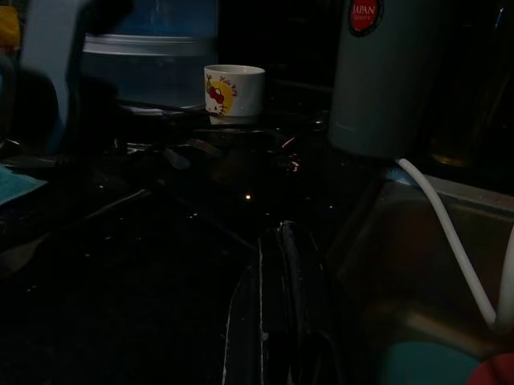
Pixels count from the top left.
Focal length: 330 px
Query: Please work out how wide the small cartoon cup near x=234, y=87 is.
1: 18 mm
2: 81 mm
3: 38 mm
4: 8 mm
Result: 2
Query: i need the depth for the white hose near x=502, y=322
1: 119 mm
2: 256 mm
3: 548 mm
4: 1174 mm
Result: 2
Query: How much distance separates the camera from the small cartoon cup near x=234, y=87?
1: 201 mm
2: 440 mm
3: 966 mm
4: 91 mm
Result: 2
